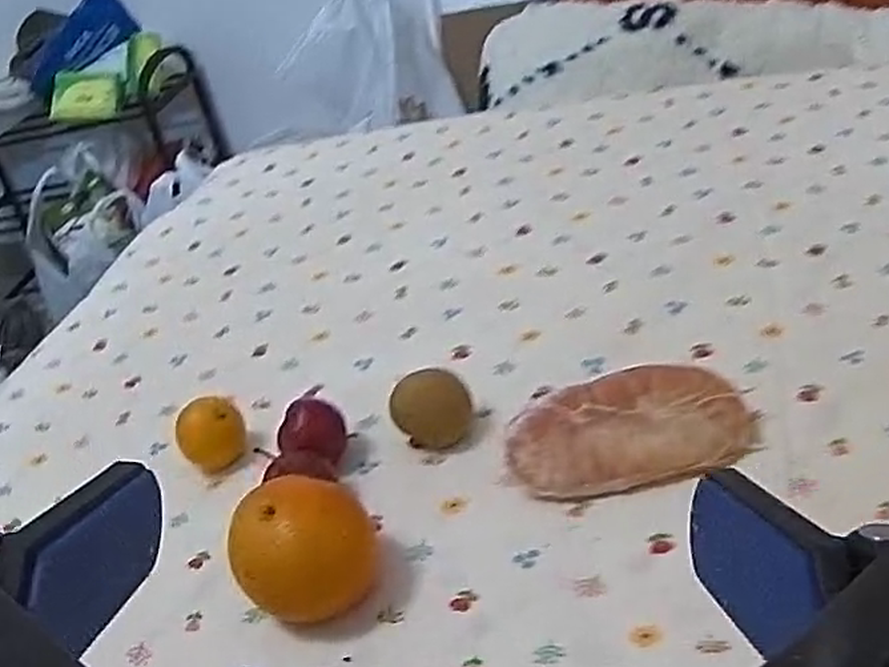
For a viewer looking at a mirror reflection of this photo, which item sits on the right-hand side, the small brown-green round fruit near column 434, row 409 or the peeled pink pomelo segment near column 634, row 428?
the small brown-green round fruit
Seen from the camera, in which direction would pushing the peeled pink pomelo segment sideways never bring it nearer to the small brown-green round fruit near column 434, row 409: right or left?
right
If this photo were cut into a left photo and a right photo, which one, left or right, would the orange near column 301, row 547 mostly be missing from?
right
